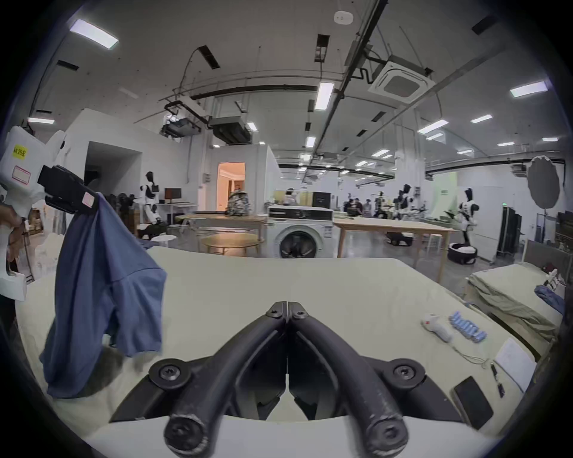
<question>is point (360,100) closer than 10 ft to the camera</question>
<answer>No.</answer>
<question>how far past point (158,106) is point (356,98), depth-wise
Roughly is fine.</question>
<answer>4 ft.</answer>
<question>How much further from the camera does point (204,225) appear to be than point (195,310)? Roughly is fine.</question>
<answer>4 ft.</answer>
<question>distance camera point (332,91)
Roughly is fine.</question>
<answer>9 ft.</answer>
